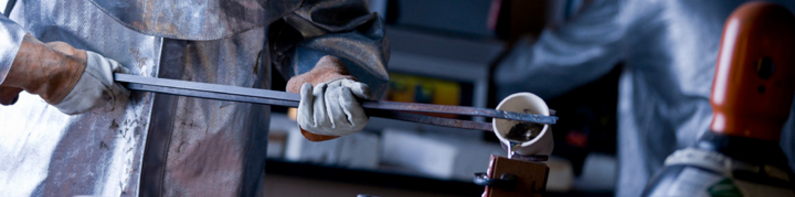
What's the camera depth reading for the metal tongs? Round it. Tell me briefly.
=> Somewhere near 1.4 meters.
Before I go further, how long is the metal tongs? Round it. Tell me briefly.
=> It's about 0.7 meters long.
